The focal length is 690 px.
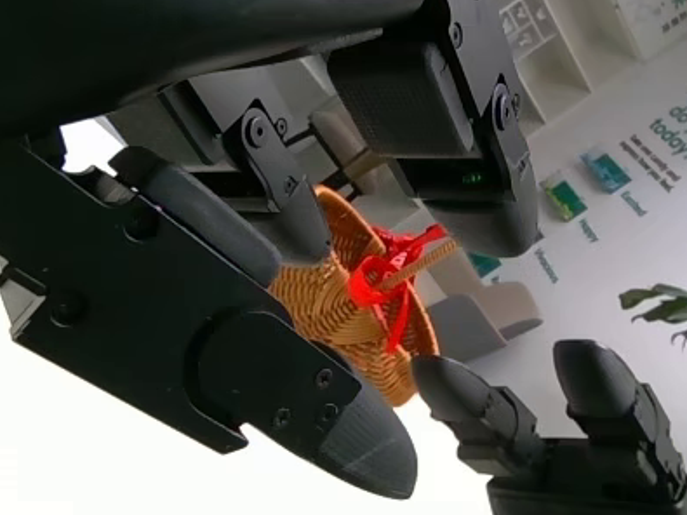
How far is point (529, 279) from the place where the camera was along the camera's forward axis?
3.592 meters

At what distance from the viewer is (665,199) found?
331.2 cm

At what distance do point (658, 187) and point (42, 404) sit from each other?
3.539 meters

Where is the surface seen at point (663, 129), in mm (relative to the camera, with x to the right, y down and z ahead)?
(1750, -696, 3569)

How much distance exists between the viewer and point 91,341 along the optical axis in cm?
9.4

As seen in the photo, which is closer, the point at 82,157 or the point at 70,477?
the point at 70,477

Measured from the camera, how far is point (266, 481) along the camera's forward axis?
1.495 ft

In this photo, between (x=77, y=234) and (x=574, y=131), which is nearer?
(x=77, y=234)

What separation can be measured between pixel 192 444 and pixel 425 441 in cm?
37.1

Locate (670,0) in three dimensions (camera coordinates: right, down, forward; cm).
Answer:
(193.6, -151.9, 378.9)

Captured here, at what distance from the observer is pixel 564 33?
3.943 m

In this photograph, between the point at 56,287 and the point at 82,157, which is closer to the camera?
the point at 56,287

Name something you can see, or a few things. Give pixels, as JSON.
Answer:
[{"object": "basket", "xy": [346, 308]}]

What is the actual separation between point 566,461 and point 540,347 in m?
3.168

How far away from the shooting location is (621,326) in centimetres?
309.6

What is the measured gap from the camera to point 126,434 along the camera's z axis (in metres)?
0.373

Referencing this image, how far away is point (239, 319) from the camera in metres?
0.104

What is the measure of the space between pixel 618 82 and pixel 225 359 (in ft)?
14.370
